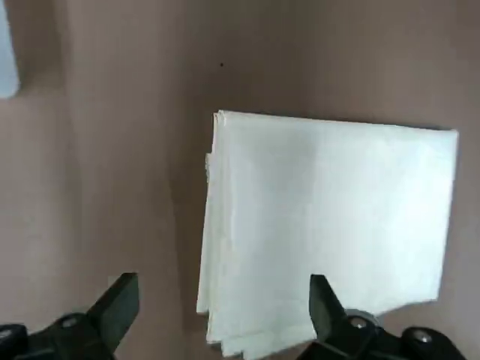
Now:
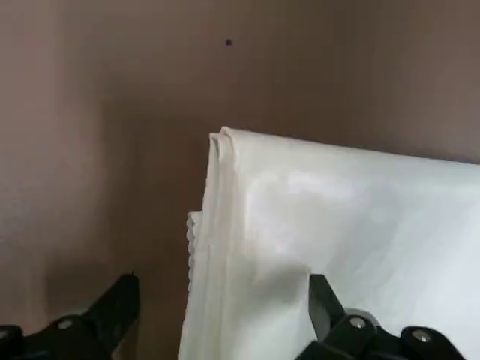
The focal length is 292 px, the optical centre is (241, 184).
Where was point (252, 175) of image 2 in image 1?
[237, 135]
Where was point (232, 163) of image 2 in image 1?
[227, 129]
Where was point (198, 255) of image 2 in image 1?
[212, 176]
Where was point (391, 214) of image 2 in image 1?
[319, 155]
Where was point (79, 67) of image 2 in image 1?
[152, 87]
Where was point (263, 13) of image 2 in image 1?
[241, 48]
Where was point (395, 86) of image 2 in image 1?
[326, 80]
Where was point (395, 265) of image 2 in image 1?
[325, 185]
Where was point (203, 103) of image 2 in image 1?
[211, 100]
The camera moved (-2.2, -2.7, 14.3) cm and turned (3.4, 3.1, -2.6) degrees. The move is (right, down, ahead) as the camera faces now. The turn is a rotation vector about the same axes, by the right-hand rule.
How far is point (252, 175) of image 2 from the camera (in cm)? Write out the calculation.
Same point in image 1: (237, 135)
Lens distortion: small
Corrected for the turn = (237, 135) rotated by (-3.4, -3.1, 2.6) degrees = (223, 152)
Disparity in x = 223 − 252 = -29 px
Pixels from centre = 223 − 241 = -18 px
Depth = (focal length × move right − pixels from centre × move ahead) / disparity = (292 × (-2.2) − (-18) × 14.3) / (-29) = (-642.4 − (-257.4)) / (-29) = -385 / (-29) = 13.3 cm
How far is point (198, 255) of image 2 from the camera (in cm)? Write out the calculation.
Same point in image 1: (212, 176)
Lens distortion: small
Corrected for the turn = (212, 176) rotated by (-3.4, -3.1, 2.6) degrees = (196, 192)
Disparity in y = 192 − 255 = -63 px
Pixels from centre = 192 − 184 = 8 px
Depth = (focal length × move down − pixels from centre × move ahead) / disparity = (292 × (-2.7) − 8 × 14.3) / (-63) = (-788.4 − 114.4) / (-63) = -902.8 / (-63) = 14.3 cm
